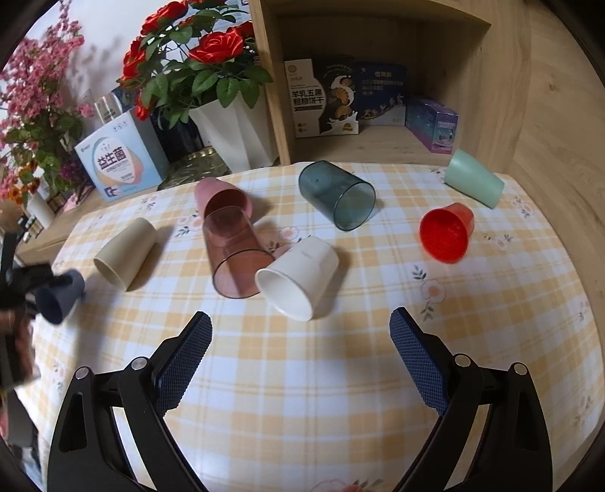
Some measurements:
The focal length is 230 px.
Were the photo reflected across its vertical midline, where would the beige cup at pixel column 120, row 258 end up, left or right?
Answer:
right
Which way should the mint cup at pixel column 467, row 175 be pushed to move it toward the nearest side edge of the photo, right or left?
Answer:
right
